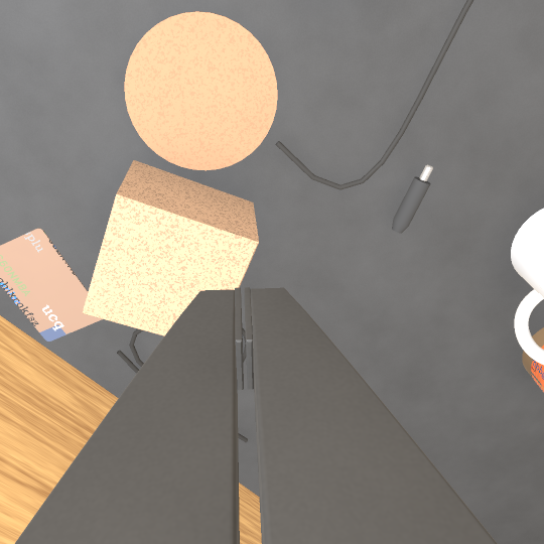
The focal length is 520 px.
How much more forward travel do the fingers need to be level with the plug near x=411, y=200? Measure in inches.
Approximately 9.5 in.
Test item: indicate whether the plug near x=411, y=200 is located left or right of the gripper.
right
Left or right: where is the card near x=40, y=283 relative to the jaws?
From what I can see, left.
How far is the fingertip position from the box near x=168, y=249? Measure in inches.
I'd put it at 8.1 in.
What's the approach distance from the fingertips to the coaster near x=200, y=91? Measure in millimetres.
249 mm in the pointing direction.
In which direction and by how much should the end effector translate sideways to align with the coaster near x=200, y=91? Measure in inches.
0.9 in left.
